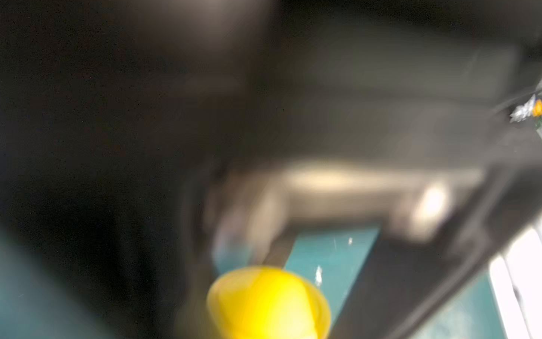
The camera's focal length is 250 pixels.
Is it the case that the spot at pixel (516, 248) lies farther from the camera than the spot at pixel (515, 307)?
a: No
b: Yes
b
For this image, determine the depth of the spot at pixel (323, 314).
a: 10.0 cm
b: 7.0 cm
b
Tell which is farther away: the spot at pixel (450, 335) or the spot at pixel (54, 327).
a: the spot at pixel (450, 335)
b: the spot at pixel (54, 327)
b
Camera-to-spot at pixel (473, 329) range?
a: 28.7 cm
b: 9.3 cm
c: 16.3 cm
d: 50.3 cm
c
Depth estimate for the spot at pixel (513, 320), please.
a: 27.7 cm
b: 9.8 cm
c: 16.5 cm
c
